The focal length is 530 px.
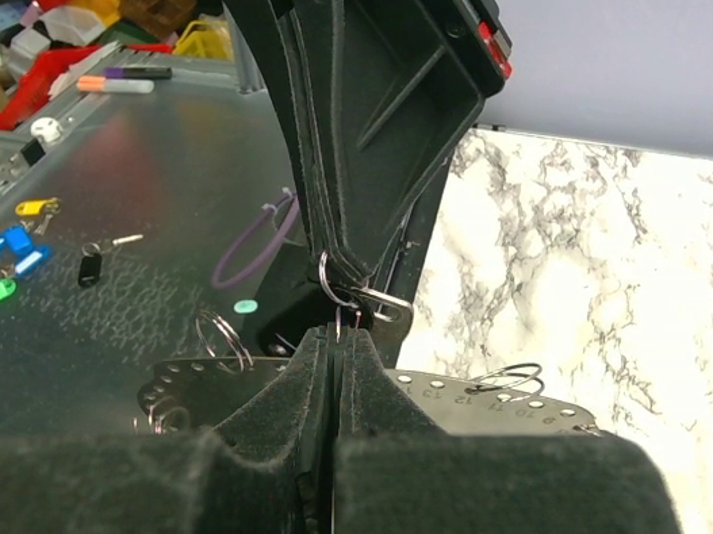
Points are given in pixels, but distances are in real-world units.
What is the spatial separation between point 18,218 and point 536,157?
650 millimetres

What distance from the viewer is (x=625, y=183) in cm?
64.5

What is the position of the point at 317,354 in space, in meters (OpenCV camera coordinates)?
(-0.008, 0.019, 0.116)

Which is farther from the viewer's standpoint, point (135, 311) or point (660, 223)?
point (660, 223)

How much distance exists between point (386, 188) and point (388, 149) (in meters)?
0.013

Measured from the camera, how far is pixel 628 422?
17.15 inches

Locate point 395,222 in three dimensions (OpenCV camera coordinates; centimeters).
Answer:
(1.2, -1.3, 15.6)

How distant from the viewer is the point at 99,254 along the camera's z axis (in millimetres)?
593

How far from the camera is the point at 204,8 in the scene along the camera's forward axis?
229.3cm

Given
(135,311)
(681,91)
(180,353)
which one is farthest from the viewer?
(681,91)

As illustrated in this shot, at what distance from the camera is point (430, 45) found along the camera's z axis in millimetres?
167

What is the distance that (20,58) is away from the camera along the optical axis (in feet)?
6.468

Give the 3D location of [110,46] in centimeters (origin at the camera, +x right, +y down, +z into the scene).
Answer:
(-54.6, -48.9, 117.9)

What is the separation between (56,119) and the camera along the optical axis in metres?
0.771

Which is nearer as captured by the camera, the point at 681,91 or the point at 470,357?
the point at 470,357

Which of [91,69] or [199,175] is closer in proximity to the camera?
[199,175]

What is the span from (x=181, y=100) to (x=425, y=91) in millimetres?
726

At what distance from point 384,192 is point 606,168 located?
1.984ft

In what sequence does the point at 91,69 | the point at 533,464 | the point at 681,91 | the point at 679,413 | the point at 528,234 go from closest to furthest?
the point at 533,464 < the point at 679,413 < the point at 528,234 < the point at 681,91 < the point at 91,69

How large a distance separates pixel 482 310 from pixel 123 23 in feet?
7.008

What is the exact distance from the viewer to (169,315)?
53.2 cm

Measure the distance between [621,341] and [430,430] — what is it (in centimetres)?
47.9

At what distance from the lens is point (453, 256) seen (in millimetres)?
574
